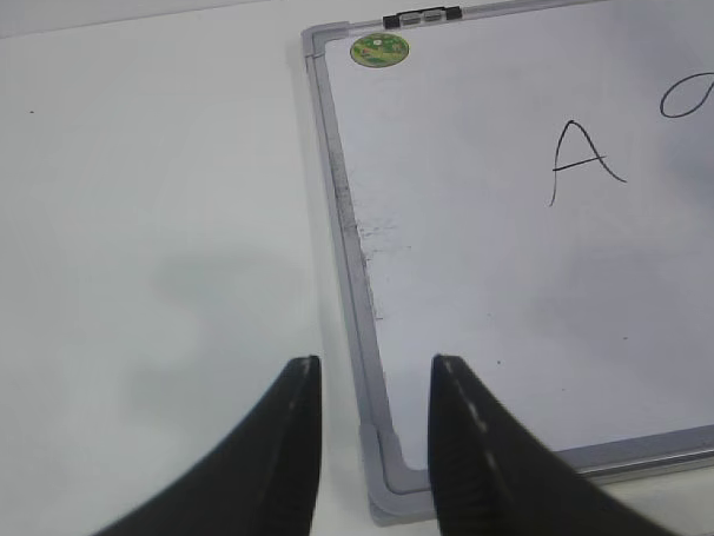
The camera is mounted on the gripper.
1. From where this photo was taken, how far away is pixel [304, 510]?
Maybe 10.1 cm.
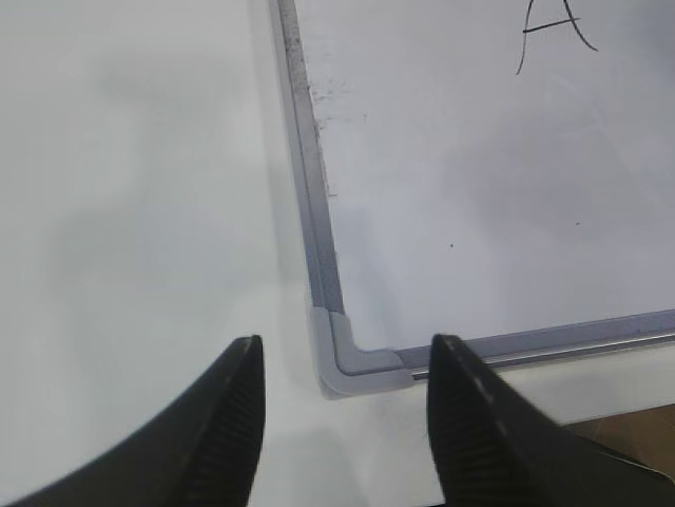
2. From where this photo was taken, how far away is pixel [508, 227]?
Maybe 29.7 cm.
